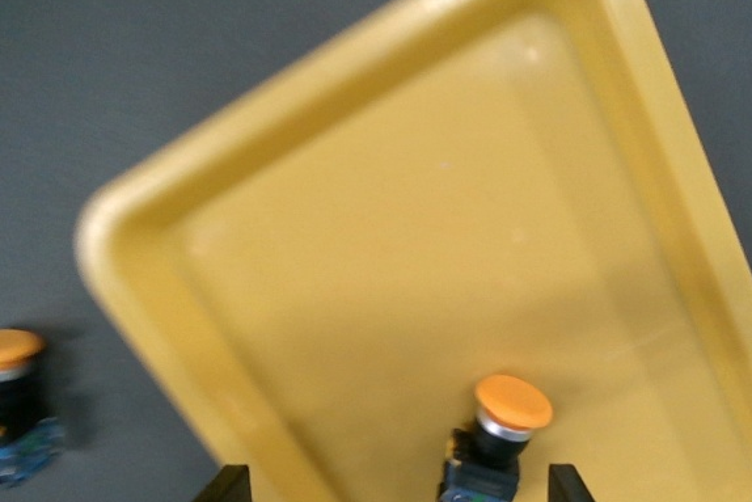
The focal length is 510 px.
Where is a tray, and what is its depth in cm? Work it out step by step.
Pixel: (393, 249)
Opposite edges: (202, 440), (734, 230)
Size in the image = √((734 - 202)² + (440 - 230)²) = 572 px
Real size ≈ 26.6 cm
Depth = focal length × real size / size in the image = 510 × 26.6 / 572 = 23.7 cm
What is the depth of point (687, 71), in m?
0.223
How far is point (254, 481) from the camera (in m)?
0.260
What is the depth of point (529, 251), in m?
0.246
